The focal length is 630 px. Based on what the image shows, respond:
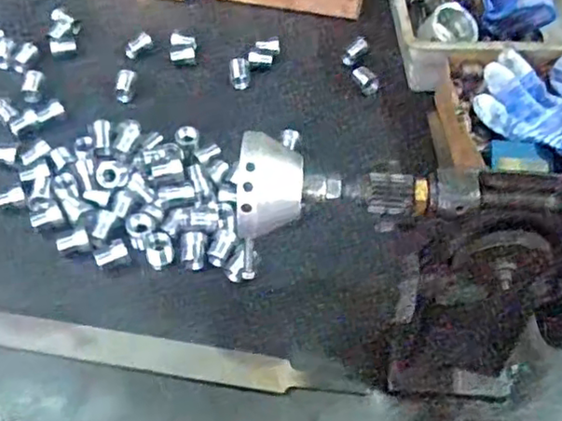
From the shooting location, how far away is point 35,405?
413 mm

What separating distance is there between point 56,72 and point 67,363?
28.8 centimetres

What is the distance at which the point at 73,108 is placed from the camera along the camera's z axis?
556mm

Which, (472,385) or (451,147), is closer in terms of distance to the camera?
(472,385)

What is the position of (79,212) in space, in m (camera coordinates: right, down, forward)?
(-0.155, 0.002, 0.487)

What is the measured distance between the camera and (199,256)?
1.545 ft

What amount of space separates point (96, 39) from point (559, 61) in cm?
43.3

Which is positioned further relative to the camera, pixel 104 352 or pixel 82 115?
pixel 82 115

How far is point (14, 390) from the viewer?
415mm

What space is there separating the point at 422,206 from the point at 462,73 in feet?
0.96

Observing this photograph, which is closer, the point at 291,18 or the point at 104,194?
the point at 104,194

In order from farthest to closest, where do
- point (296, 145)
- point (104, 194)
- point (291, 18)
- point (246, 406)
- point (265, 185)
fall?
point (291, 18) > point (296, 145) > point (104, 194) > point (246, 406) > point (265, 185)

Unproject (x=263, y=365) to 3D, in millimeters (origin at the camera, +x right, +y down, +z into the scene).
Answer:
(-12, 107, 431)

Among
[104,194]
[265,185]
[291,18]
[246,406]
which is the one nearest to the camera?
[265,185]

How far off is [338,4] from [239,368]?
40.9 centimetres

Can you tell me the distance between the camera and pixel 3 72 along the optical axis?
582 mm

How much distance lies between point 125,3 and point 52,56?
10.7 cm

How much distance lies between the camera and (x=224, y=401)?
0.42 m

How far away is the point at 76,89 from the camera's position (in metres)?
0.57

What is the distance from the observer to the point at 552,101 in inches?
21.68

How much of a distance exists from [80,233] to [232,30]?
0.28m

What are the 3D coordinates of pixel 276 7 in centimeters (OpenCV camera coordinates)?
(-0.5, -21.5, 67.4)

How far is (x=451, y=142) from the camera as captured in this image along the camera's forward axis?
55.0 centimetres
